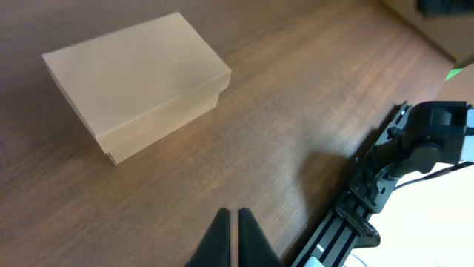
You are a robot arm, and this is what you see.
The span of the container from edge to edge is 7.7 inches.
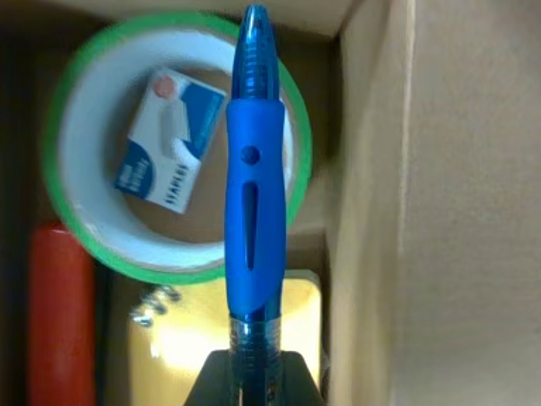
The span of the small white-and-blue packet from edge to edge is 1.2 inches.
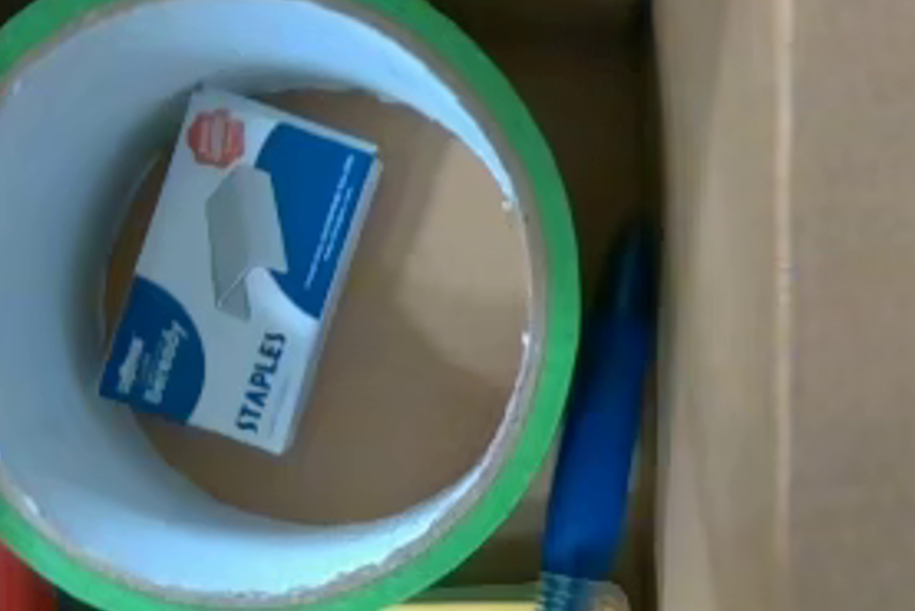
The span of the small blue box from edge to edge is 1.2 inches.
